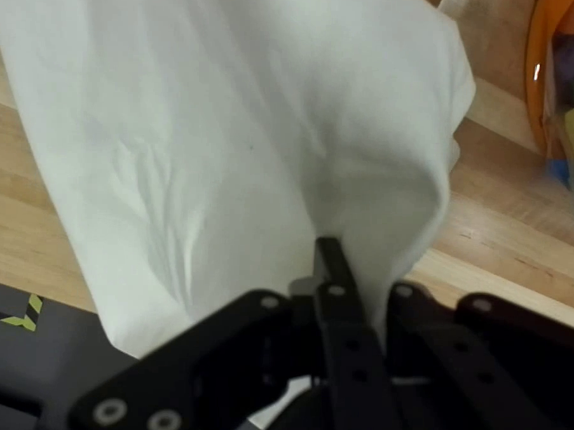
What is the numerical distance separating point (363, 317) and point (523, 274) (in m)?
0.363

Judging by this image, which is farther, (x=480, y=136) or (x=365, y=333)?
(x=480, y=136)

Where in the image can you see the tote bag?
[209, 149]

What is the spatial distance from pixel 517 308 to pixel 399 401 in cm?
5.1

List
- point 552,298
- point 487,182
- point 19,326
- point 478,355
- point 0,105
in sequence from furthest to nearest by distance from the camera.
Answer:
point 19,326 > point 552,298 > point 487,182 > point 0,105 > point 478,355

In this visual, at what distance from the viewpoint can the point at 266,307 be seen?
115mm

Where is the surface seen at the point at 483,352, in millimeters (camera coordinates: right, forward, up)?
(40, 96, -28)

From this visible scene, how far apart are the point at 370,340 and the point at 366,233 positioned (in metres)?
0.063

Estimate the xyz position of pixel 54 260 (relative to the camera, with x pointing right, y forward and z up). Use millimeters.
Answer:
(-199, 387, -39)

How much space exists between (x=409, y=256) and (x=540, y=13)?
230 millimetres

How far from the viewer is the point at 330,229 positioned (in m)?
0.171

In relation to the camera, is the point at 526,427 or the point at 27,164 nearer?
the point at 526,427

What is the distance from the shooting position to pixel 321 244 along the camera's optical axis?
16.1cm

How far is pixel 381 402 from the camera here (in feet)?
0.259

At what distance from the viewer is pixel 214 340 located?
0.102 m

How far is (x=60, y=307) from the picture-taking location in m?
1.760

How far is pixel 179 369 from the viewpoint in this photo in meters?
0.092

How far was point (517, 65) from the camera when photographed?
1.056 feet
